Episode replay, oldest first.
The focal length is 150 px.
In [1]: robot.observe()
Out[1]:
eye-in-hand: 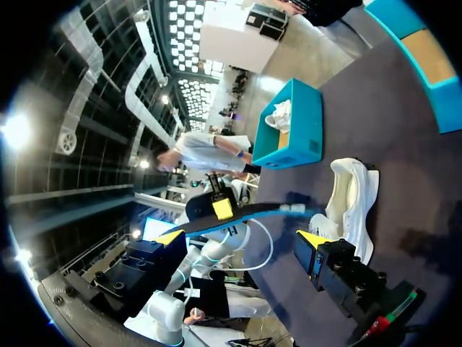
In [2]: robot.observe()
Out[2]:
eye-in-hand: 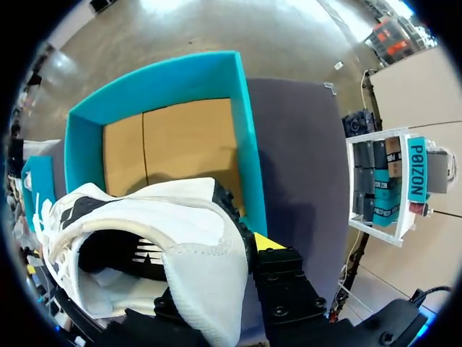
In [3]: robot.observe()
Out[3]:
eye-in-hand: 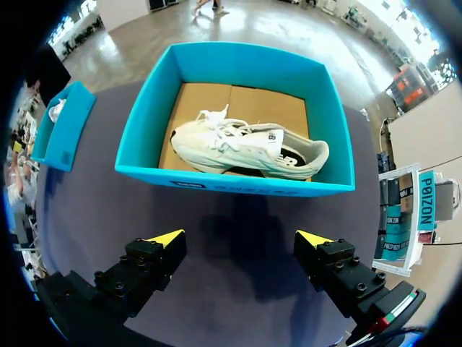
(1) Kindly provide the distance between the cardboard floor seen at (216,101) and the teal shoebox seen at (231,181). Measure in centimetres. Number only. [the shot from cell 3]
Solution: 26
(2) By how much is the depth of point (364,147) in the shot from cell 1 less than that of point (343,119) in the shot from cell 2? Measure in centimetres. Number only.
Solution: 86
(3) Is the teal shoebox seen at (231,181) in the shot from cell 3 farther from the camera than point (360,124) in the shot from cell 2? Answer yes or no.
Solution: No
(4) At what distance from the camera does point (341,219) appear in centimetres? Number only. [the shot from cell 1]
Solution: 27
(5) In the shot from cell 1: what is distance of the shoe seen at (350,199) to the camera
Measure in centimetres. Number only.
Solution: 29
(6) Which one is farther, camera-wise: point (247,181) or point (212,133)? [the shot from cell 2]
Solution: point (212,133)
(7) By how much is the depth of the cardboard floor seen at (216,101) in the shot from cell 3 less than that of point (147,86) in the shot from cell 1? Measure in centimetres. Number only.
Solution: 415
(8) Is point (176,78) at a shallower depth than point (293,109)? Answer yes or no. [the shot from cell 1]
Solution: No
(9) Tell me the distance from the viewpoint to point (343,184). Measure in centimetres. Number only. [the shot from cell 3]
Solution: 22
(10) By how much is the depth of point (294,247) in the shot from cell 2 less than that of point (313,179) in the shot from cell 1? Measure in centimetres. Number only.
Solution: 14
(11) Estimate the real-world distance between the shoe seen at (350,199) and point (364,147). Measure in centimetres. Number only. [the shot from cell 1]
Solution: 14
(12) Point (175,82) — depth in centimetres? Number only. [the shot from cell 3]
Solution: 31
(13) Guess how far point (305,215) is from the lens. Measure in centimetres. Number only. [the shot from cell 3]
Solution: 32
